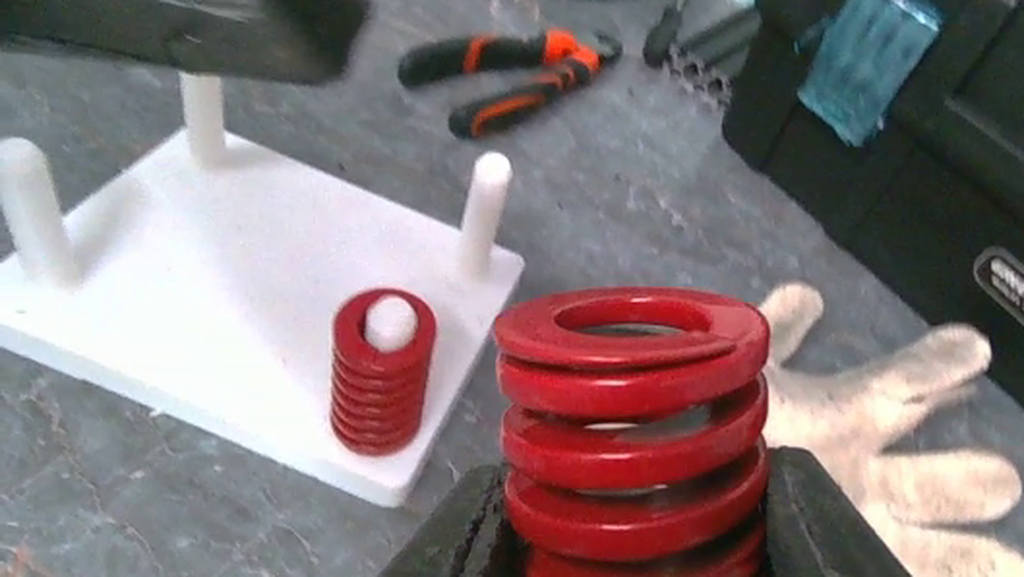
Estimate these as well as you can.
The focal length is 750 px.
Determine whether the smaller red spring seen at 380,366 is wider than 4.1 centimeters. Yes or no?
No
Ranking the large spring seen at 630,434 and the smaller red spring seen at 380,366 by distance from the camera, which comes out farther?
The smaller red spring is further away.
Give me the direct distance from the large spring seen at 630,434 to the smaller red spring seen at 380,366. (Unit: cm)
My estimate is 15.6 centimeters.
